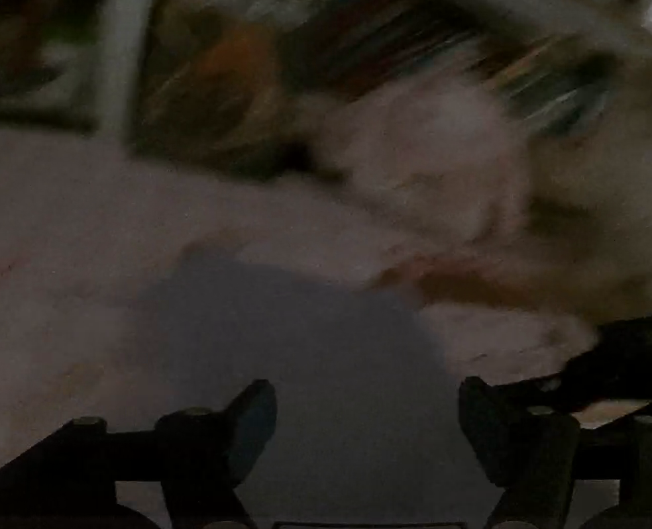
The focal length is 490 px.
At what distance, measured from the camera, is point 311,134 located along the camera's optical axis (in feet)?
1.815

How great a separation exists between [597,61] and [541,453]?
711mm

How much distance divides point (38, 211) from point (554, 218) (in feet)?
2.050

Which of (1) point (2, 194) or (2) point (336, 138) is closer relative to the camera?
(1) point (2, 194)

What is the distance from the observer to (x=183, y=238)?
1.303 feet

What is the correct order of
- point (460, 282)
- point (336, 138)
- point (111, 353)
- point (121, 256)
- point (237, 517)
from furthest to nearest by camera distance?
point (336, 138) > point (460, 282) > point (121, 256) > point (111, 353) > point (237, 517)

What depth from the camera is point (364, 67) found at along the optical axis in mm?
575

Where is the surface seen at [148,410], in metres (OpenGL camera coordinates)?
(-0.100, -0.080, -0.255)

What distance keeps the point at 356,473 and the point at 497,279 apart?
0.309m

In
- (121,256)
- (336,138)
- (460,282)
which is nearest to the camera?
(121,256)

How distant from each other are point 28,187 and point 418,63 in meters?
0.463

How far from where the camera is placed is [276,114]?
1.560 ft

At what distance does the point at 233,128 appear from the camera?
0.481m

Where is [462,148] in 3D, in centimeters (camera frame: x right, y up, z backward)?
(13.8, 11.9, -48.1)

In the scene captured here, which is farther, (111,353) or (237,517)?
(111,353)

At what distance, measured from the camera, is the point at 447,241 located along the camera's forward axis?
522mm

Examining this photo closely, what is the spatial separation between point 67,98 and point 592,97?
71.3cm

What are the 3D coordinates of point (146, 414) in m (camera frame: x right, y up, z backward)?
(-0.100, -0.082, -0.252)

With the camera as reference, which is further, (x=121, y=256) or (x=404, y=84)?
(x=404, y=84)

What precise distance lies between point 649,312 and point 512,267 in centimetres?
16.2

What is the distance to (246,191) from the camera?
0.488 m

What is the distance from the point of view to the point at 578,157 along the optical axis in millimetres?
623

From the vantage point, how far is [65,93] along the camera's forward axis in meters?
0.528
